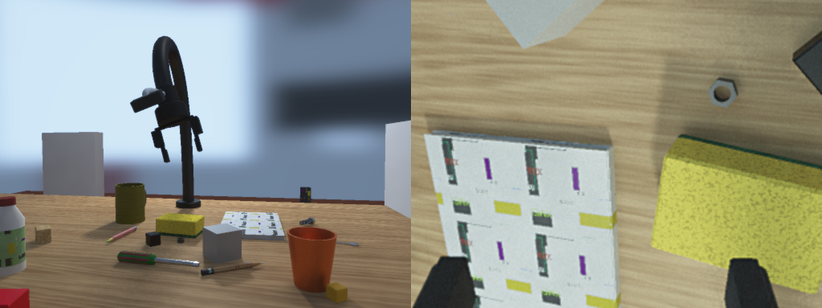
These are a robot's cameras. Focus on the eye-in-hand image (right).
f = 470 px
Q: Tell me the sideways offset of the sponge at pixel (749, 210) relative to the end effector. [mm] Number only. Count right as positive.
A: 79
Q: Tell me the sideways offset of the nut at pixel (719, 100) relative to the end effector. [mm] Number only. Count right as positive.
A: 64
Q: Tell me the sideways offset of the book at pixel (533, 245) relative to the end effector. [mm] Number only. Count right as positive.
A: -70
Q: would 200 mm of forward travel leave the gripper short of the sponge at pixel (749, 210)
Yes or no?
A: no
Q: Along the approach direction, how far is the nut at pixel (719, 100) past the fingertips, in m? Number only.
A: 0.177
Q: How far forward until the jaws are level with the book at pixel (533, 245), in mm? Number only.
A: 191
